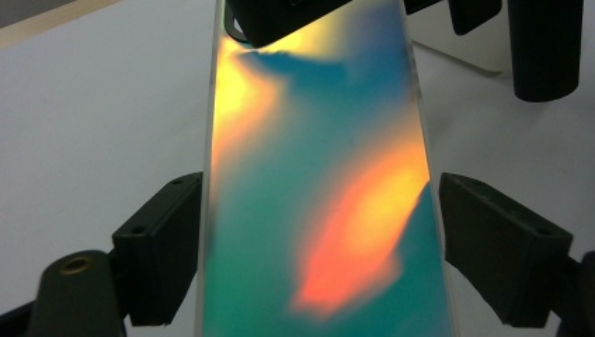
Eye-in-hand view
- Camera distance of the spot at 563,49, in centimeters? Leave out the unit.
= 17.1
- Please report the distance between the lens and the spot at 326,129. Report lengths in centimeters. Leave out the unit.
= 8.4
- The spot at 326,129 is how far from the spot at 556,75, in centimeters? Leave out the unit.
= 17.7
- Say how far the spot at 465,202 is from the spot at 148,35. Report lengths in centimeters. Leave out the unit.
= 33.2
- Nearer to camera: the spot at 524,31, or the spot at 23,94?
= spot at 524,31
- What is the depth value of the spot at 465,202, in centimeters? Leave out the unit.
= 7.8
